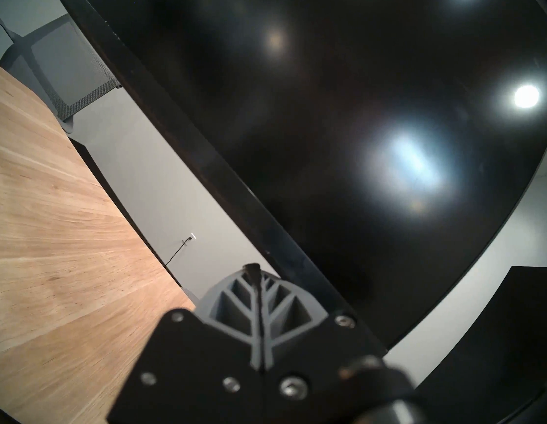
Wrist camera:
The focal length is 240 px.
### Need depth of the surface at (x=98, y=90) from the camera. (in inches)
Approximately 33.3 in.

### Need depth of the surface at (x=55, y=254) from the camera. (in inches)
Approximately 10.7 in.

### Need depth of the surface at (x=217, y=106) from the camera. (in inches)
Approximately 4.9 in.

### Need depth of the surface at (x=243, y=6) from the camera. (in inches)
Approximately 4.9 in.

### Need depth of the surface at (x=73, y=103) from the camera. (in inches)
Approximately 31.7 in.

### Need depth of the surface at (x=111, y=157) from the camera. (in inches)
Approximately 90.9 in.

